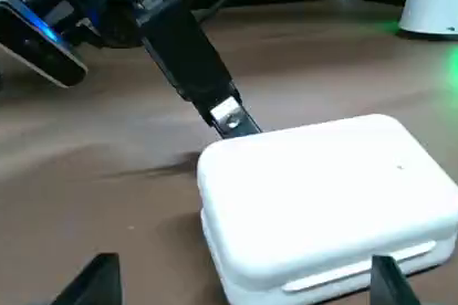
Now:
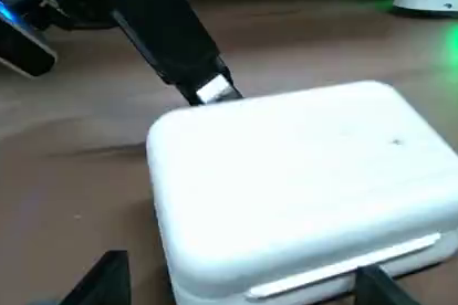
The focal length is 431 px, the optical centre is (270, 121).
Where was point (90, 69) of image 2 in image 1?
[121, 93]
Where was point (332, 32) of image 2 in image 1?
[342, 56]
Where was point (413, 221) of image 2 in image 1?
[413, 231]
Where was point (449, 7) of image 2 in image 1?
[452, 30]
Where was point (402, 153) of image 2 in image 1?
[403, 176]
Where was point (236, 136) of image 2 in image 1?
[270, 163]
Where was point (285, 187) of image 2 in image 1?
[311, 204]
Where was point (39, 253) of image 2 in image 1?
hidden
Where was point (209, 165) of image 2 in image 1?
[250, 187]
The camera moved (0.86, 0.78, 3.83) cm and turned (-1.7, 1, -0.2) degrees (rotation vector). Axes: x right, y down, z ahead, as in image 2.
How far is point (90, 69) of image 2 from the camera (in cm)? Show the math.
Same point in image 1: (121, 93)
Lens distortion: small
Without the rotation = (121, 93) rotated by (1.7, -1, 0.2) degrees = (112, 79)
Shift in x = 112 - 90 = 22 px
Pixels from centre = 112 - 270 = -158 px
Depth = (focal length * move right - pixels from centre * move ahead) / shift = (431 * 0.86 - (-158) * 3.83) / 22 = (370.66 - (-605.14)) / 22 = 975.8 / 22 = 44.4 cm
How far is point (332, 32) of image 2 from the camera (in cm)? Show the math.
Same point in image 1: (342, 56)
Lens distortion: small
Without the rotation = (342, 56) rotated by (1.7, -1, 0.2) degrees = (335, 43)
Shift in y = 43 - 32 = 11 px
Pixels from centre = 43 - 121 = -78 px
Depth = (focal length * move down - pixels from centre * move ahead) / shift = (431 * 0.78 - (-78) * 3.83) / 11 = (336.18 - (-298.74)) / 11 = 634.92 / 11 = 57.7 cm
